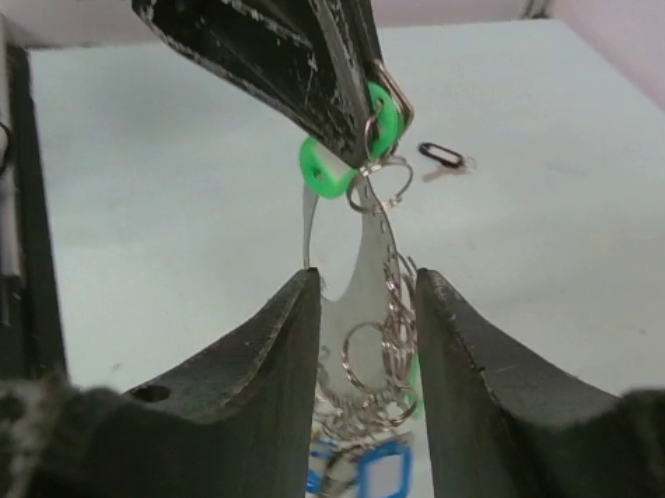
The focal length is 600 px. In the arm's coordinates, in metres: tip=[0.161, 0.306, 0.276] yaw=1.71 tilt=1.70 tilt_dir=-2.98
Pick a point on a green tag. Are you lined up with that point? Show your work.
Green tag: pixel (329, 171)
Where the gripper would land if lowered straight down: below the image
Gap right in the image ≈ -0.011 m
Gap up in the image ≈ 0.053 m
Image right, in the arm's axes = (cos(yaw), sin(yaw)) = (cos(1.71), sin(1.71)) = (-0.139, 0.990)
Image up, in the arm's axes = (-sin(yaw), cos(yaw)) = (-0.990, -0.139)
Move = gap right × image right + gap up × image up = -0.011 × (-0.139, 0.990) + 0.053 × (-0.990, -0.139) = (-0.051, -0.018) m
Goal = tip + move = (0.161, 0.306) + (-0.051, -0.018) = (0.110, 0.288) m
Distance to move = √((-0.051)² + (-0.018)²) = 0.054 m
Lined up (within 0.02 m)? 0.054 ≥ 0.02, so no
